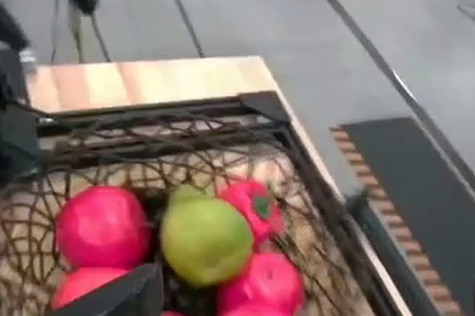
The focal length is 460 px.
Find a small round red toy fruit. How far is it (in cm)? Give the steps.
Location: (103, 225)
Endpoints: (57, 226), (147, 226)
Size in pixels = 147 - 57 = 90 px
Actual size ~ 7.4 cm
Depth = focal length * actual size / size in pixels = 460 * 7.4 / 90 = 37.8 cm
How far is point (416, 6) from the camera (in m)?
3.052
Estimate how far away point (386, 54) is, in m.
2.559
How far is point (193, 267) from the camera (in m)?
0.361
